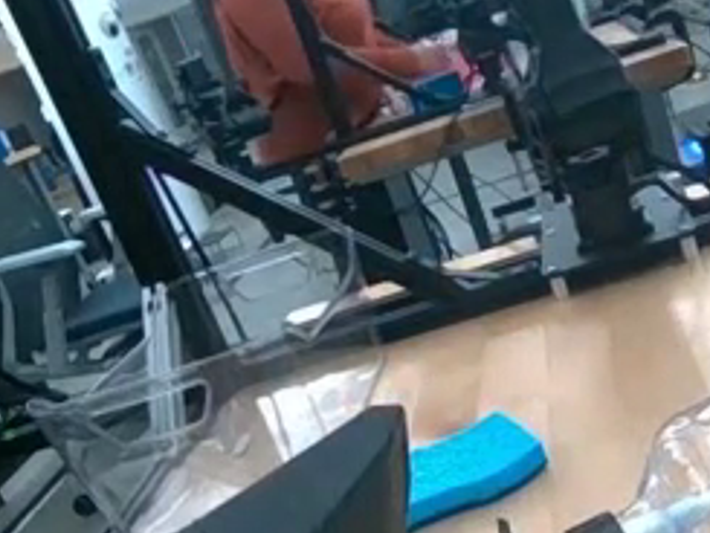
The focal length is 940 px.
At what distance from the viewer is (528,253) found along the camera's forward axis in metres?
0.82

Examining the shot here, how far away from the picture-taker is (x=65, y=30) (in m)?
0.78

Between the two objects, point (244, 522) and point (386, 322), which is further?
point (386, 322)

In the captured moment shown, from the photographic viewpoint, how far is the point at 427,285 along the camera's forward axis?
0.80 meters

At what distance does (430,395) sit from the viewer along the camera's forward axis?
2.223 ft

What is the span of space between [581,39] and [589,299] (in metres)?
0.20

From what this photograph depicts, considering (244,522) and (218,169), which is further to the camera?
(218,169)

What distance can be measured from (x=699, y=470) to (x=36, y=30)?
63.0 centimetres

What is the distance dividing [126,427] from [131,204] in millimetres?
219

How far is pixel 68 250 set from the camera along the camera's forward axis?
3.67 m

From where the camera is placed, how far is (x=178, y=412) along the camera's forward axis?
709 millimetres

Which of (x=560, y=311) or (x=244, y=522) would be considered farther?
(x=560, y=311)

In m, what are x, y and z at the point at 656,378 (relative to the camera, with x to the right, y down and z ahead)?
(0.188, 0.069, 0.556)

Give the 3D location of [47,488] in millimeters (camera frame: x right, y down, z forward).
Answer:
(-261, 194, 863)

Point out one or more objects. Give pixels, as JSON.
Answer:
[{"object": "person", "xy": [328, 10]}]

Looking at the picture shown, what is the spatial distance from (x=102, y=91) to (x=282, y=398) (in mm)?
285

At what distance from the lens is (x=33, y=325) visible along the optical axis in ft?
11.59

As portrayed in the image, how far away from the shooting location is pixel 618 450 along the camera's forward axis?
0.49 meters
